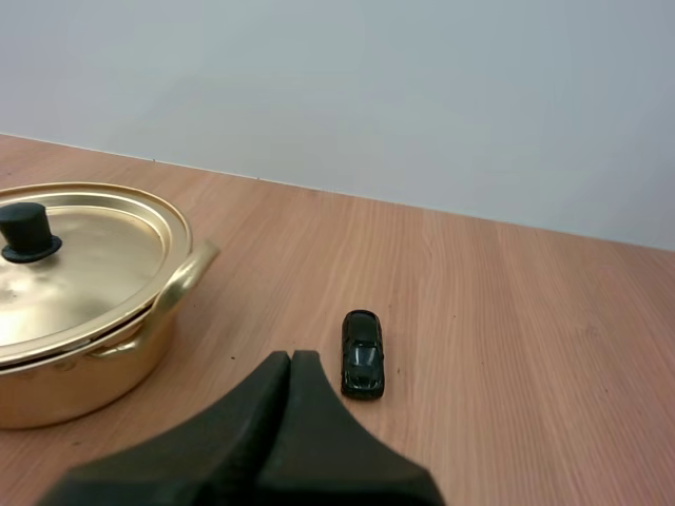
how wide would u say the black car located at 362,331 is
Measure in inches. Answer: 1.0 in
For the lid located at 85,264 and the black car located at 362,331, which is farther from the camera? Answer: The black car
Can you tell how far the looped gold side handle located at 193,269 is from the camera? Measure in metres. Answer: 0.203 m
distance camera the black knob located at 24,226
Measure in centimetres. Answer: 21.1 cm
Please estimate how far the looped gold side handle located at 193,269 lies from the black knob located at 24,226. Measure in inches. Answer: 3.7 in
